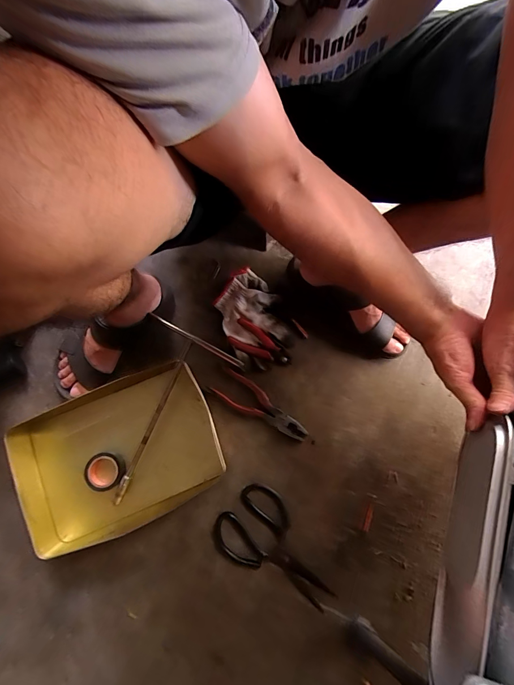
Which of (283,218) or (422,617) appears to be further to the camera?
(422,617)

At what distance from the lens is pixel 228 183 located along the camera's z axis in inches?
11.17

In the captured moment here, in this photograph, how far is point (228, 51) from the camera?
185 millimetres

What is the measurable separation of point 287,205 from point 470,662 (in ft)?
1.397

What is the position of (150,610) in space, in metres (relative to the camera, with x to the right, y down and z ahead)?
(-0.169, 0.424, 0.500)

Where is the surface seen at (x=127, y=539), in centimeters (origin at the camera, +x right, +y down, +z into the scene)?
(-20.7, 31.5, 50.8)

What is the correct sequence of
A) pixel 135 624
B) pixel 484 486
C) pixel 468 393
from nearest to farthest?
pixel 484 486
pixel 468 393
pixel 135 624

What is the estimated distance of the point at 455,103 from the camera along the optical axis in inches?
12.94

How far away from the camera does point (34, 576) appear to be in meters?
0.519

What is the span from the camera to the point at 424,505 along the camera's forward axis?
0.541m

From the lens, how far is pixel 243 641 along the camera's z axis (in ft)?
1.643

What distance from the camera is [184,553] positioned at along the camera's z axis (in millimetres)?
520

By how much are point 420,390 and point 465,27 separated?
0.490 meters

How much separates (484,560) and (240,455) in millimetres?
354

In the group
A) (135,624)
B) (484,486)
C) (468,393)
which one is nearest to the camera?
(484,486)

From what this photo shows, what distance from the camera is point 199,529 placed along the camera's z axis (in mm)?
527

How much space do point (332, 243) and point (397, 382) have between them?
37.0cm

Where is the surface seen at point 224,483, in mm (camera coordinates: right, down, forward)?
(-55, 240, 538)

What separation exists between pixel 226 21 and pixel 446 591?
0.497 m

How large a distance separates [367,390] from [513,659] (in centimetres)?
36.3

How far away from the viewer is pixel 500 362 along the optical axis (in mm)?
321

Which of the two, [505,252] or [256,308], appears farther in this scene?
[256,308]

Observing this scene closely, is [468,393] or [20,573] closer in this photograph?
[468,393]
